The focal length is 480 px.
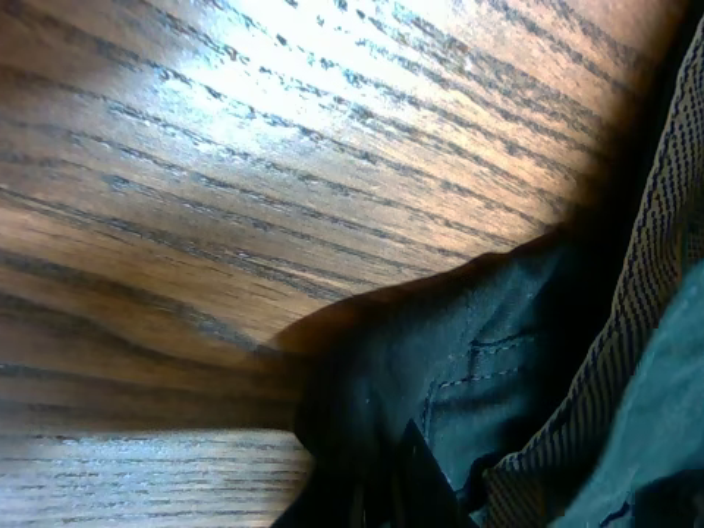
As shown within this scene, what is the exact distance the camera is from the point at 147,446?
80 millimetres

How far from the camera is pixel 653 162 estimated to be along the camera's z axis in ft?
0.301

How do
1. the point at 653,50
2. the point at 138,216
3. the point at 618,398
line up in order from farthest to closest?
the point at 618,398
the point at 653,50
the point at 138,216

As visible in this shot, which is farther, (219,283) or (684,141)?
(684,141)

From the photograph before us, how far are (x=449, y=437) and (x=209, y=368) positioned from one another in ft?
0.203

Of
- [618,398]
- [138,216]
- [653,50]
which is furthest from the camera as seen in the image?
[618,398]

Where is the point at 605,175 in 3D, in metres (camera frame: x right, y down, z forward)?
(0.051, -0.018, 0.094)

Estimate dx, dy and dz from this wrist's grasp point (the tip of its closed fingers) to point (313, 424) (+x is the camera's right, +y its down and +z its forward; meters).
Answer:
(-0.011, -0.006, -0.012)

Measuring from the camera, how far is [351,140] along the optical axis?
0.223 ft

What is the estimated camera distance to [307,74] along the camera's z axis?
0.201ft

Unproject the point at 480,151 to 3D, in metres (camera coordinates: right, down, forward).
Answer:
(0.021, -0.019, 0.078)

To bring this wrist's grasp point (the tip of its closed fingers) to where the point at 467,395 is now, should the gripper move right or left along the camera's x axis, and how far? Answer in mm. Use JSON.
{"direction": "right", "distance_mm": 22}

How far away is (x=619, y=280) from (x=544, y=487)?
0.056m

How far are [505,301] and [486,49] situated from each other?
0.163 ft

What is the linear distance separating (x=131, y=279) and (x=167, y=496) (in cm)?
4.6

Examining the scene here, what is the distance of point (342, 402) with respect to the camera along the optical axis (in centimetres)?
8.2

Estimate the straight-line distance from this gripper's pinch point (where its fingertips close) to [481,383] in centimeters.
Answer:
2.9

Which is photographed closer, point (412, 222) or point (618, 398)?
point (412, 222)

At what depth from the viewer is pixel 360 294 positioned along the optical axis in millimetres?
83

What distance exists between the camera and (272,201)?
0.223 ft

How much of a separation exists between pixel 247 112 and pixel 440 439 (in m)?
0.085

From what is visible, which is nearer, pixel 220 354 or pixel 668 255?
pixel 220 354

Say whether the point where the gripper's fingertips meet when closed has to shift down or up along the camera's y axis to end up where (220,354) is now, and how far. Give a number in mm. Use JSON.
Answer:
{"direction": "up", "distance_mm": 20}

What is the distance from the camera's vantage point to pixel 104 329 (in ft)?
0.220

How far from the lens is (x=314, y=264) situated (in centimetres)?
7.6

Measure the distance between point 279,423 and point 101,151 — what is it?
2.23 inches

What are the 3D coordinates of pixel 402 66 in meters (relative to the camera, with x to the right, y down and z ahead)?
(0.007, -0.027, 0.066)
